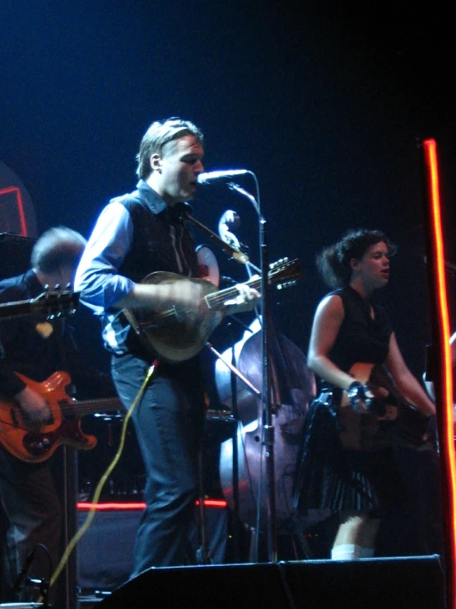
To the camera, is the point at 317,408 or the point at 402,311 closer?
the point at 317,408

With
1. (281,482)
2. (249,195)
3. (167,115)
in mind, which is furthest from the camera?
(167,115)

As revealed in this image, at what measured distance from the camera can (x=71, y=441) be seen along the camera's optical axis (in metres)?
9.22

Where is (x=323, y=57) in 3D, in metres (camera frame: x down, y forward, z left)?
(-1.76, 11.80, -0.68)

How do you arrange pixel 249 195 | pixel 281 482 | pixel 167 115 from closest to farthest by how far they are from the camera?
1. pixel 249 195
2. pixel 281 482
3. pixel 167 115

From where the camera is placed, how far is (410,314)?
12633 mm

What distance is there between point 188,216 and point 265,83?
451 cm

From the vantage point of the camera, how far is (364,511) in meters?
8.35

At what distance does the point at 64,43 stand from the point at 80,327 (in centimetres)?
192

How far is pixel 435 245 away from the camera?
4.21 meters

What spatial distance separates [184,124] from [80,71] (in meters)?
3.84

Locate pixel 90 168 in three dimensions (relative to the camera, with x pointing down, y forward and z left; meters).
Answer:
(-0.94, 11.45, 0.95)

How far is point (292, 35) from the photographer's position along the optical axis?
1166cm

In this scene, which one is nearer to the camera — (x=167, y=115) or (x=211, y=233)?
(x=211, y=233)

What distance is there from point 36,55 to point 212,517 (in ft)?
10.7

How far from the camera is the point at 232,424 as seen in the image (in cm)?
941

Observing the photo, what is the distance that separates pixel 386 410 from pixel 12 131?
378 centimetres

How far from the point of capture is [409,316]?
1262 cm

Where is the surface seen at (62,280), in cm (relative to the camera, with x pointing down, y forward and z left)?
(-14, 943, 94)

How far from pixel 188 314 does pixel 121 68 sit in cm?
468

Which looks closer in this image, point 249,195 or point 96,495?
point 249,195

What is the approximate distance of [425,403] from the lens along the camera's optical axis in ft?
29.9

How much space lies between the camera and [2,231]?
11.0 m
